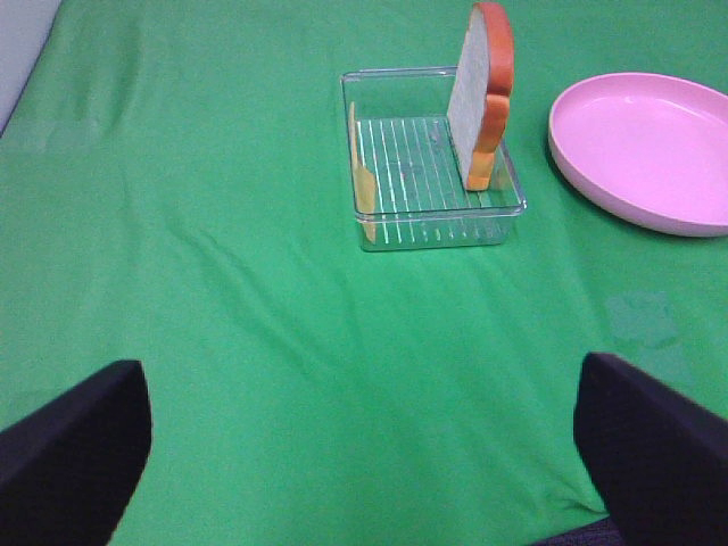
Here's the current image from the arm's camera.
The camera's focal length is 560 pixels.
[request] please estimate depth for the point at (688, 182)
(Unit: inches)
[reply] Roughly 20.1 inches
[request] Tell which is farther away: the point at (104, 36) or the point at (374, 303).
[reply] The point at (104, 36)
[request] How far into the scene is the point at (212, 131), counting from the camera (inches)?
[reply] Roughly 21.7 inches
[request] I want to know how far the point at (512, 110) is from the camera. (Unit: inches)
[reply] Roughly 22.9 inches
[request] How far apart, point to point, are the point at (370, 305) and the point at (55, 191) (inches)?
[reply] Roughly 11.7 inches
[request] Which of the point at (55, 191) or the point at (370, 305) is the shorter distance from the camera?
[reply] The point at (370, 305)
